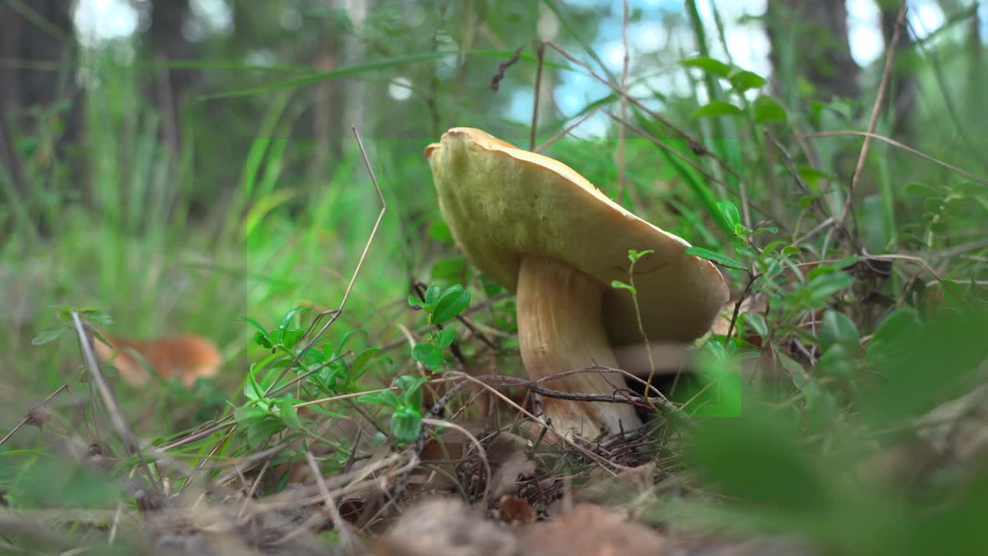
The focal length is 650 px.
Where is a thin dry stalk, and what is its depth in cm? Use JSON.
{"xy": [356, 270], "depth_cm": 20.4}
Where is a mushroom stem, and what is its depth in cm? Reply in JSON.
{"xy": [568, 344], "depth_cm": 24.4}
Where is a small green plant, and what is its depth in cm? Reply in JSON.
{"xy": [424, 355], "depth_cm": 19.3}
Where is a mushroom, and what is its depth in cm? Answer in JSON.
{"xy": [570, 267], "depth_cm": 23.9}
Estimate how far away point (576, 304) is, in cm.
24.8
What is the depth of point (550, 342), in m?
0.242
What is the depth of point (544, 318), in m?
0.244
